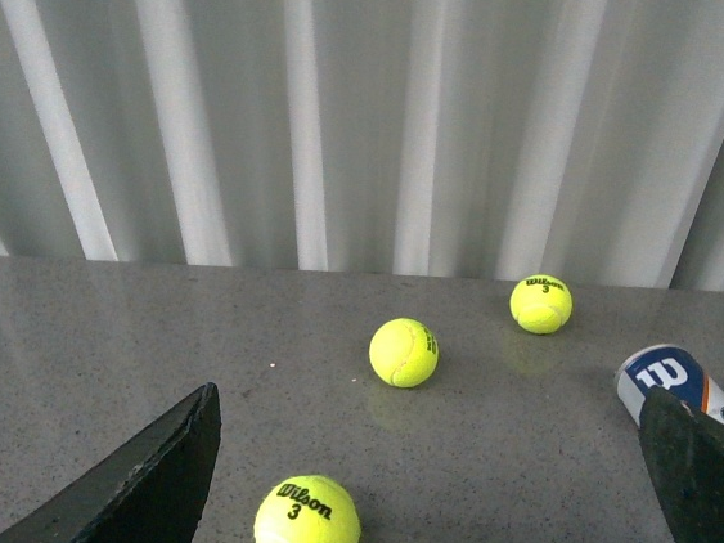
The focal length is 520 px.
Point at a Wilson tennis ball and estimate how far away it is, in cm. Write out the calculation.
Pixel: (540, 297)
Edges: (511, 304), (571, 304)
Size in the image = 571 - 511 = 60 px
Actual size ≈ 6.7 cm
Distance from the camera = focal length * actual size / size in the image = 520 * 6.7 / 60 = 58.1 cm
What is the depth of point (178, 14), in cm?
53.5
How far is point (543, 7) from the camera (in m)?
0.546
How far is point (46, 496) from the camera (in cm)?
38.4
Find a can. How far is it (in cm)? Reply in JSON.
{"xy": [666, 367], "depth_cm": 42.1}
